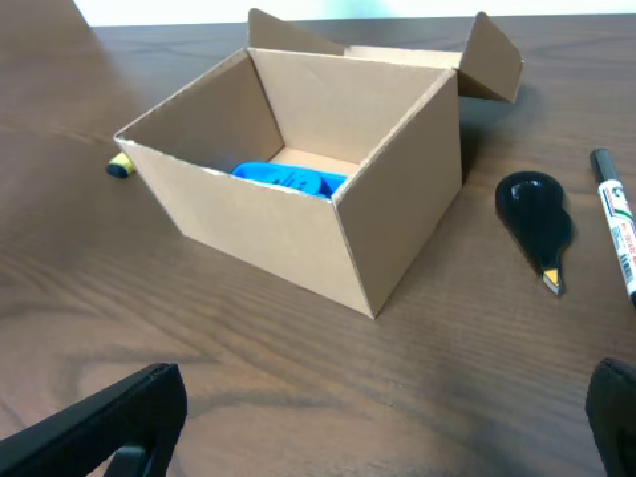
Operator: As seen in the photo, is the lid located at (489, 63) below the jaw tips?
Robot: no
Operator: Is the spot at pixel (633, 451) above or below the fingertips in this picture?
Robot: below
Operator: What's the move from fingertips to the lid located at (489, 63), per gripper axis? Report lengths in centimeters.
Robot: right: 7 cm, up: 6 cm and forward: 25 cm
